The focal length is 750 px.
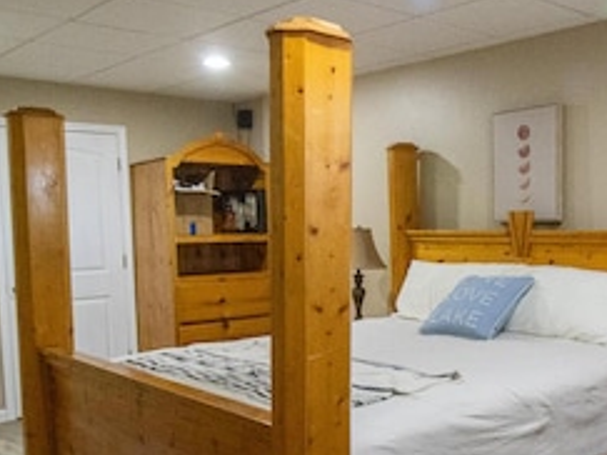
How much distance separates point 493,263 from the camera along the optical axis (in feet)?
13.0

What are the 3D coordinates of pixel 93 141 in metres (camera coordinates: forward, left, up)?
(5.86, 1.44, 0.60)

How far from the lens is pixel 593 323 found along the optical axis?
3.19m

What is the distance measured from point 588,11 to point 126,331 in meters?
4.03

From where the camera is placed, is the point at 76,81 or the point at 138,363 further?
the point at 76,81

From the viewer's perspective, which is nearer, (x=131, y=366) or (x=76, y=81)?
(x=131, y=366)

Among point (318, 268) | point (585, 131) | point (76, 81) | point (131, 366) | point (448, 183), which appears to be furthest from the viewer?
point (76, 81)

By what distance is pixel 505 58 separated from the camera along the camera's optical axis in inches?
162

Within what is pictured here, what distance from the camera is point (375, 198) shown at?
16.7ft

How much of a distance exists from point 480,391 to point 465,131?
7.46 ft

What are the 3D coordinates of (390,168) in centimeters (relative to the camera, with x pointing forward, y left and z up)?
(458, -55, 35)

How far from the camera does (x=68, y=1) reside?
370 centimetres

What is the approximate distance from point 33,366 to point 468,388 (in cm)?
189

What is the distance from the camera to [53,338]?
3.41 m

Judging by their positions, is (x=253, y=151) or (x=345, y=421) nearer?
(x=345, y=421)

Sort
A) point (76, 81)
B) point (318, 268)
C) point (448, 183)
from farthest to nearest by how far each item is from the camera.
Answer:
1. point (76, 81)
2. point (448, 183)
3. point (318, 268)

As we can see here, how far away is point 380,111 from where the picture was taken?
5012 mm

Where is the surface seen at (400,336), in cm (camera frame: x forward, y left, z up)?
(361, -49, -53)

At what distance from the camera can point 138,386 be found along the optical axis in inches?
104

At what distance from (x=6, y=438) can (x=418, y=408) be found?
363cm

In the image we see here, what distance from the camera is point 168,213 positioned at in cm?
521

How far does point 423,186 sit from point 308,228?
3040 millimetres

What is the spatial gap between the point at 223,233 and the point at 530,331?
2.80 meters
